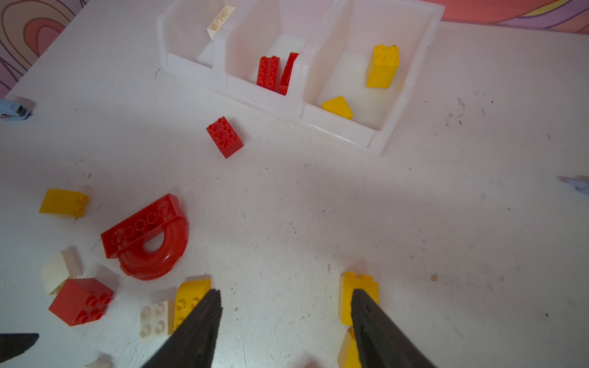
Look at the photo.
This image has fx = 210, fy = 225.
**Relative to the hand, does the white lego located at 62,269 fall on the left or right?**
Left.

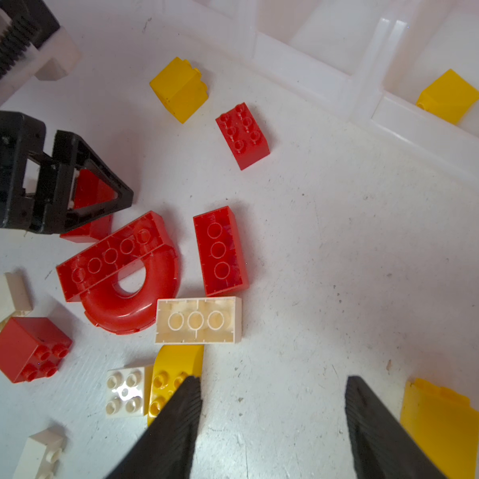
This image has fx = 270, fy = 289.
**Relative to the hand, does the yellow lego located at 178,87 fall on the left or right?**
Left.

